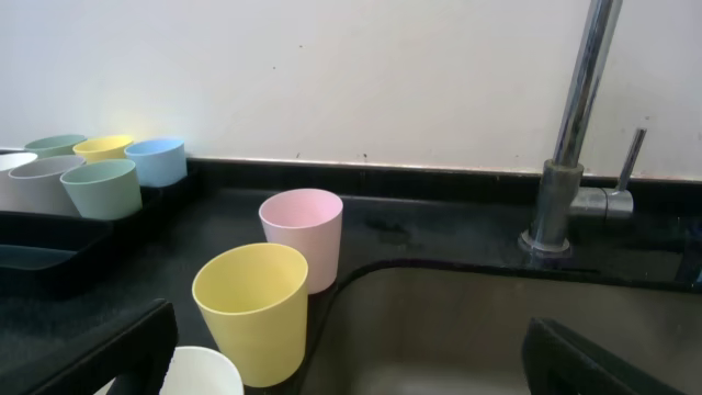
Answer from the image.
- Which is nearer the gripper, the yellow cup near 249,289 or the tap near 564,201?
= yellow cup
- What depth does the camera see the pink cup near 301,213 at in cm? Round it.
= 37
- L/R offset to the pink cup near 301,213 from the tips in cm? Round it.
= left by 5
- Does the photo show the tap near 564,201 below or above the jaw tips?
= above
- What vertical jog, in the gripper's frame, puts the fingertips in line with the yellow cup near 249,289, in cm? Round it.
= down by 12
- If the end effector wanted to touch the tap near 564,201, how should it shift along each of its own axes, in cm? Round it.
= right by 22, down by 10, forward by 26
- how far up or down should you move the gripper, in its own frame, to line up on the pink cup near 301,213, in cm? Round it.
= down by 11
